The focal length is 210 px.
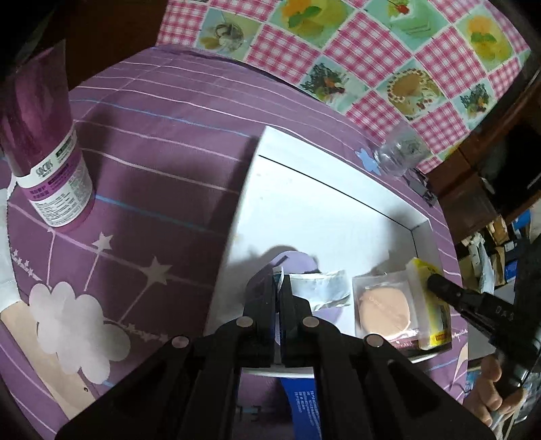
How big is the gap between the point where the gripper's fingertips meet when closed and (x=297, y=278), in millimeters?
17

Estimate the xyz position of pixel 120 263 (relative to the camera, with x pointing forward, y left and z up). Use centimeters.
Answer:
(11.3, 10.7, -2.5)

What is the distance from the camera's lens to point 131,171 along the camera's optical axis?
0.147 metres

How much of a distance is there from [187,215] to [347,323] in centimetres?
15.9

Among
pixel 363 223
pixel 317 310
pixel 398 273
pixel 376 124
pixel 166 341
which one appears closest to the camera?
pixel 166 341

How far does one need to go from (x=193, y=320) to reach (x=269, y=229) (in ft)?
0.310

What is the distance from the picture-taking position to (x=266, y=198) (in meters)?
0.188

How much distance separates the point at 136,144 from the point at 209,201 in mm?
104

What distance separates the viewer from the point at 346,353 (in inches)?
2.34

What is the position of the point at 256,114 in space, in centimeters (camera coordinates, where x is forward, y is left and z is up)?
(26.2, 2.6, 15.9)

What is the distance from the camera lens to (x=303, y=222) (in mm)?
192

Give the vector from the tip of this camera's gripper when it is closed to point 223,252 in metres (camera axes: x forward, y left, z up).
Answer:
(0.019, 0.038, 0.016)

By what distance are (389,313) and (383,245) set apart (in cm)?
10.3

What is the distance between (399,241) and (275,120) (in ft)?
0.801

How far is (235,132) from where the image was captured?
224 mm

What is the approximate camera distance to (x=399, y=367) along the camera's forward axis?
5.0cm

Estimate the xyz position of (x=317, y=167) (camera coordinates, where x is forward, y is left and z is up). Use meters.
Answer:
(0.216, -0.046, 0.064)

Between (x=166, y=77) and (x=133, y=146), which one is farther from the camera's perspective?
(x=166, y=77)

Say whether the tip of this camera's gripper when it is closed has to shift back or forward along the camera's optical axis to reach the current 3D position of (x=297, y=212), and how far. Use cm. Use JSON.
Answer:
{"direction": "forward", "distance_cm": 6.5}

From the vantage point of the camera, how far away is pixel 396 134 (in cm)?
29.8

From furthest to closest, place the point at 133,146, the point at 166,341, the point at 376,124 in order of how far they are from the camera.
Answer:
the point at 376,124 > the point at 133,146 > the point at 166,341

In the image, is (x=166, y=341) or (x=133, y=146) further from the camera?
(x=133, y=146)

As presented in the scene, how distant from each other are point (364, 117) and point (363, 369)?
0.477 meters

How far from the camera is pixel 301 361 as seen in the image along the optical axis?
0.217 feet

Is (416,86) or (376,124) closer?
(416,86)

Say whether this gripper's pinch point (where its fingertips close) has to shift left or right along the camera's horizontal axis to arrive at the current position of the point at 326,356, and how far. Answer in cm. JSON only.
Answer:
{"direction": "right", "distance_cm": 1.8}

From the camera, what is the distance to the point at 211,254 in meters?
0.146
